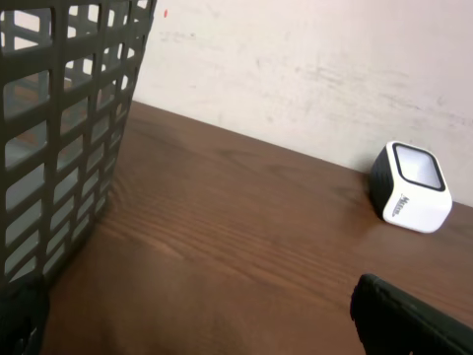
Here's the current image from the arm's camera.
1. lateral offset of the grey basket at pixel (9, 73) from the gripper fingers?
Left by 6.3 centimetres
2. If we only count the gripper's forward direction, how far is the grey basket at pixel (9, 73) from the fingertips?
4.0 centimetres
